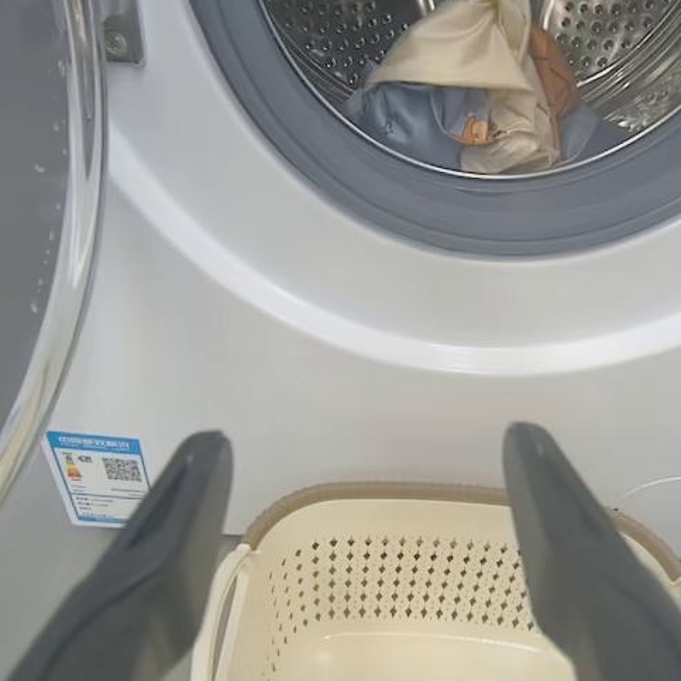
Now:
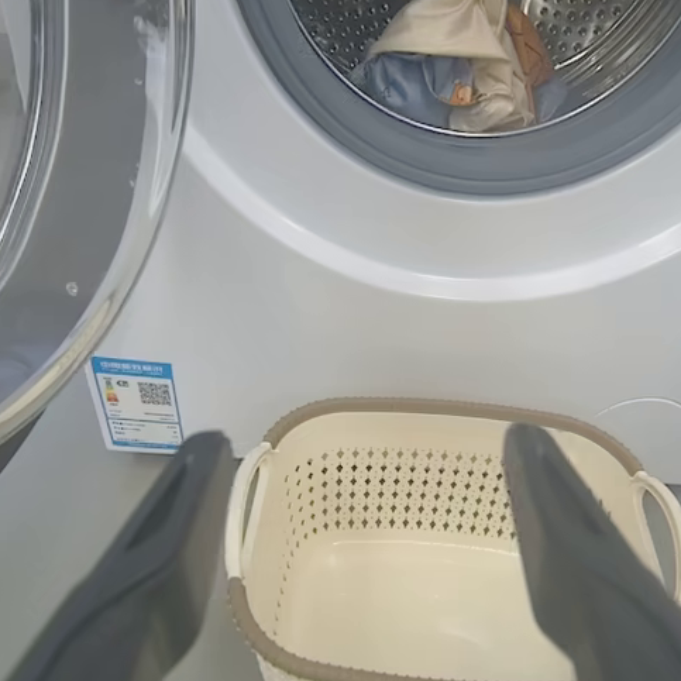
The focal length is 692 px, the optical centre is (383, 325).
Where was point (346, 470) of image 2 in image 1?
[340, 558]
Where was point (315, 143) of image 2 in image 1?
[301, 194]
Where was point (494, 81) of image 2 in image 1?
[514, 115]
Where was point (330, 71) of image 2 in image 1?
[317, 101]
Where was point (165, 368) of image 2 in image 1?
[132, 444]
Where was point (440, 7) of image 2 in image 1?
[452, 29]
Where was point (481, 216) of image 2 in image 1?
[499, 277]
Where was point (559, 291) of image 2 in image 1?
[590, 363]
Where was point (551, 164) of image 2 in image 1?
[585, 219]
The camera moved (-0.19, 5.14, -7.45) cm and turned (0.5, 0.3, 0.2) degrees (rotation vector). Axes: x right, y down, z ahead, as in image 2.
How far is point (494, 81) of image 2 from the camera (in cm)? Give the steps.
Match in image 1: (514, 115)
Lens distortion: small
Corrected for the turn = (514, 115) rotated by (-0.5, -0.3, -0.2) degrees = (509, 121)
Shift in y = 121 - 81 = 40 px
Pixels from centre = 121 - 325 = -204 px
Depth = (focal length * move down - pixels from centre * move ahead) / shift = (692 * 5.14 - (-204) * (-7.45)) / 40 = (3556.88 - 1519.8) / 40 = 2037.08 / 40 = 50.9 cm
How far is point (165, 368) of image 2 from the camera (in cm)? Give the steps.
Match in image 1: (132, 444)
Lens distortion: small
Corrected for the turn = (132, 444) rotated by (-0.5, -0.3, -0.2) degrees = (128, 451)
Shift in y = 451 - 368 = 83 px
Pixels from centre = 451 - 325 = 126 px
Depth = (focal length * move down - pixels from centre * move ahead) / shift = (692 * 5.14 - 126 * (-7.45)) / 83 = (3556.88 - (-938.7)) / 83 = 4495.58 / 83 = 54.2 cm
